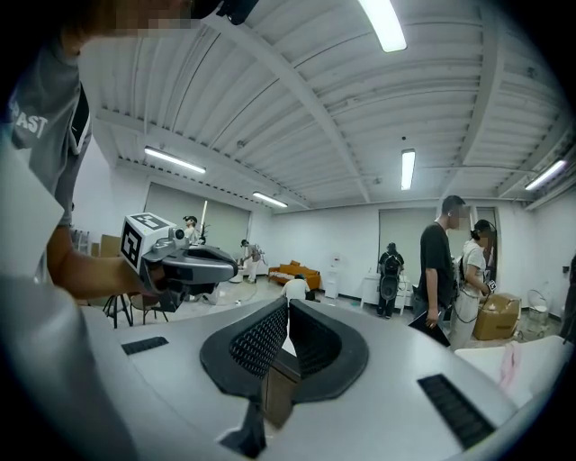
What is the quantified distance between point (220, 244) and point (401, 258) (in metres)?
4.977

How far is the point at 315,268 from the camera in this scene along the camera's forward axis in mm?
4233

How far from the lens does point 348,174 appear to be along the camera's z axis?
8.508 ft

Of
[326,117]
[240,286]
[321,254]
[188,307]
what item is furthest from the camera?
[321,254]

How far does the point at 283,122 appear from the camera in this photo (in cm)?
155.1

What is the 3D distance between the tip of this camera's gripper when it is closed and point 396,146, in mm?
2586

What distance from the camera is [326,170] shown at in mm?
2607

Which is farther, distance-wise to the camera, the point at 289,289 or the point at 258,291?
the point at 258,291

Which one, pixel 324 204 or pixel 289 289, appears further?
pixel 324 204

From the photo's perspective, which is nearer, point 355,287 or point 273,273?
point 355,287

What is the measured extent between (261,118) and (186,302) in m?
3.360

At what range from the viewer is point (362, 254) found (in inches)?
136.55

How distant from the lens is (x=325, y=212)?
433.7 cm

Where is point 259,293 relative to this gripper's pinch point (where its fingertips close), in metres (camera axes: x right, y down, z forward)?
(-0.782, 1.577, 3.329)

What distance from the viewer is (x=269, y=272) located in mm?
4750

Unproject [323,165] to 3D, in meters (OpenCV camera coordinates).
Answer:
(0.666, -1.297, 2.436)

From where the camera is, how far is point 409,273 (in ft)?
8.955

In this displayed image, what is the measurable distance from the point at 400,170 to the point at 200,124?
3556 mm

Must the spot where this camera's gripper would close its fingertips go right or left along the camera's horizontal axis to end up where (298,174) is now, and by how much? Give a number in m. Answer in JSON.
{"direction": "right", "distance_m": 0.212}

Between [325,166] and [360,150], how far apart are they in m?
0.745

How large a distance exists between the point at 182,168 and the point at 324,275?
4982 mm

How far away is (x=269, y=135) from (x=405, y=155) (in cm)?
193.6

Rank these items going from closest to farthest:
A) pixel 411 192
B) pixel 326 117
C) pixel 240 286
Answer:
pixel 326 117 → pixel 411 192 → pixel 240 286

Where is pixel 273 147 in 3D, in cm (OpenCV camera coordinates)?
(-26.9, -143.9, 207.8)

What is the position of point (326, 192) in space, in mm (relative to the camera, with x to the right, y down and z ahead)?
(1029, -1111, 3621)

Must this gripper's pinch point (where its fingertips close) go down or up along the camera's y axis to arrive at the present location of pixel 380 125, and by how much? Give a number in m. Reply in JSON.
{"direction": "up", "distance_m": 1.443}

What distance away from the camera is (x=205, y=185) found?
12.321ft
